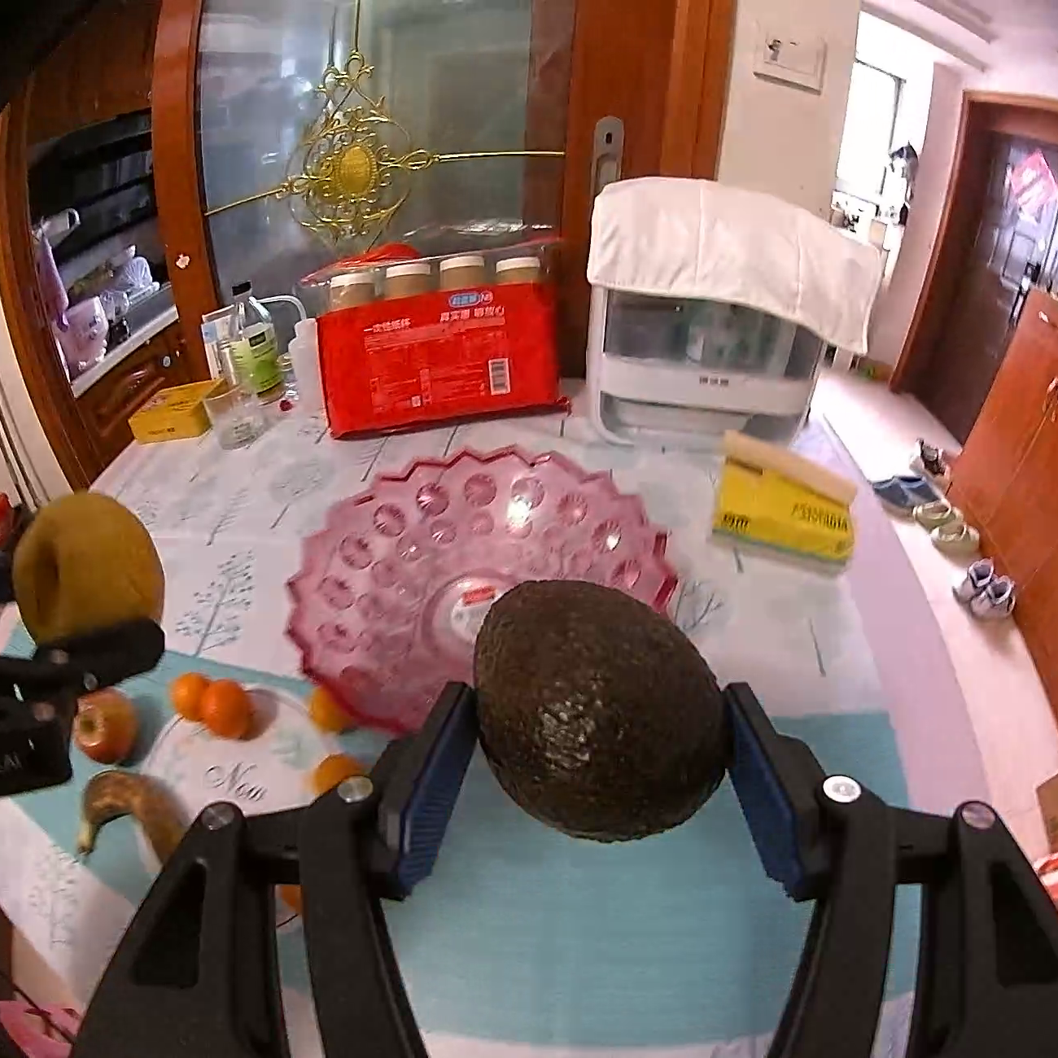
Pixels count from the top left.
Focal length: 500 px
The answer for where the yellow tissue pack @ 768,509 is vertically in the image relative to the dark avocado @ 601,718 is up.
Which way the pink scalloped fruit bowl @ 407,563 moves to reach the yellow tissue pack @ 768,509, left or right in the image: right.
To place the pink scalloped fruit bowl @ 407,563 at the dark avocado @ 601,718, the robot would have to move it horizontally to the right in the image.
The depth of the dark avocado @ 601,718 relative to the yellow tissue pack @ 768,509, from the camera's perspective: closer.
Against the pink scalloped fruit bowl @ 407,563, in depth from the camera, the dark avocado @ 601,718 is closer.
